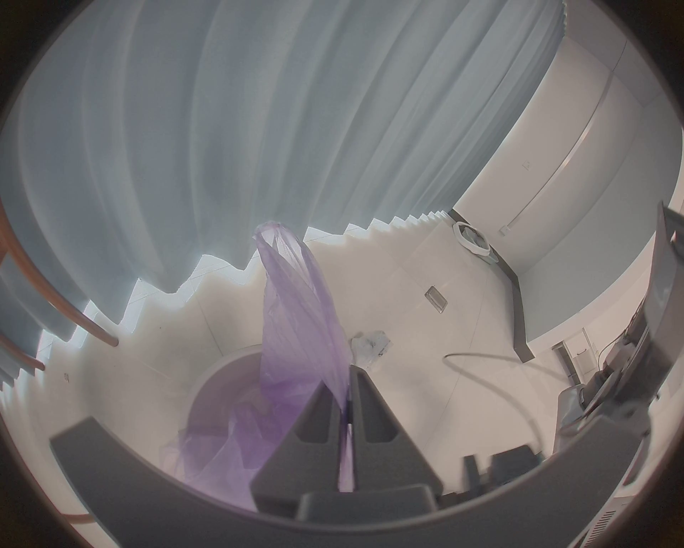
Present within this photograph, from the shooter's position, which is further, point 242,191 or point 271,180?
point 271,180

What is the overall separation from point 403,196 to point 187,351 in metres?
1.030

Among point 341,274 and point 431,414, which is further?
point 341,274

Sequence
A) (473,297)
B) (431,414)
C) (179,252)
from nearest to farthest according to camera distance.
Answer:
(179,252), (431,414), (473,297)

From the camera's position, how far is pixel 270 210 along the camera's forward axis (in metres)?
0.506

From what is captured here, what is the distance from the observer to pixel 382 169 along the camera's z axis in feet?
1.985

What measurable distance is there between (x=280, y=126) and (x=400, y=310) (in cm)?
70.1

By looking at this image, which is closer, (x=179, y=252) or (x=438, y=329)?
(x=179, y=252)

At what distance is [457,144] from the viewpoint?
2.470ft

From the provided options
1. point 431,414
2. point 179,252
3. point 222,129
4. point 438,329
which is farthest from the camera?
point 438,329

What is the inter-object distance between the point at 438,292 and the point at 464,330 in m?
0.224

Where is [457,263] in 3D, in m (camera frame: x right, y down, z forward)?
(0.801, -0.084, 1.155)

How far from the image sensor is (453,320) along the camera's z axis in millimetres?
772

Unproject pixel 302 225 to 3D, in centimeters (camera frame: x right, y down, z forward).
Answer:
(-12.6, -16.0, 57.6)

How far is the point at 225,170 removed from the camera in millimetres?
305

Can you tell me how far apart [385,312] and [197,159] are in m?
0.710

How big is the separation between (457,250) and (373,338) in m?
1.157

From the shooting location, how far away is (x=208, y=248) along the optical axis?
17.76 inches

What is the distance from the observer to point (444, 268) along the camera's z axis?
1.029m

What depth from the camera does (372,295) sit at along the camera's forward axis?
70.2 centimetres

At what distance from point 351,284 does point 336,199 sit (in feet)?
1.032

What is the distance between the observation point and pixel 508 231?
56.64 inches

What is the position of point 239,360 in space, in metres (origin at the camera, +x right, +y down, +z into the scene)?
(-0.127, 0.106, 0.200)
